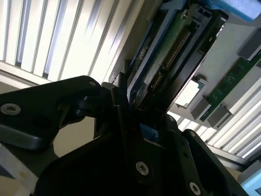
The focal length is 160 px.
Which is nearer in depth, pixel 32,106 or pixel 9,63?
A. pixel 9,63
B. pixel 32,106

B. pixel 32,106

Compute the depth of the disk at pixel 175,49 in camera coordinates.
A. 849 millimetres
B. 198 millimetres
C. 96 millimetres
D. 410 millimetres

C. 96 millimetres

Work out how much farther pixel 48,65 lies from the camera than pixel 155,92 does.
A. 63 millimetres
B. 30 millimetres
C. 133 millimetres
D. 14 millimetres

C. 133 millimetres

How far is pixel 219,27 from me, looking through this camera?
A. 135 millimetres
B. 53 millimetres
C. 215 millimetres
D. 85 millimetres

D. 85 millimetres

